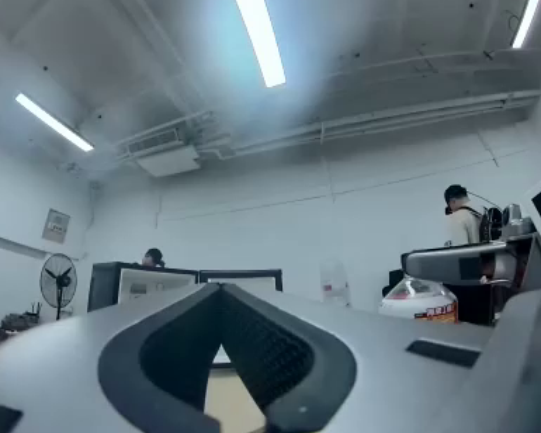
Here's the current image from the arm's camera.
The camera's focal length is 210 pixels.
Query: How far is the spot at (146, 87) from me, looking through this camera?
Result: Looking through the camera, the spot at (146, 87) is about 6.8 feet away.
Query: Would you say the spot at (340, 222) is behind the spot at (122, 3), depth-wise, from the camera's view? True or false?
Result: True
Query: How far off is the spot at (389, 160) from the spot at (401, 190)?
Result: The actual distance between the spot at (401, 190) and the spot at (389, 160) is close to 1.5 feet.
Query: Find the depth of the spot at (44, 245).
Result: The estimated depth of the spot at (44, 245) from the camera is 8.3 feet.
Query: What's the camera depth reading for the spot at (181, 27)?
Result: From the viewpoint of this photo, the spot at (181, 27) is 5.2 feet away.
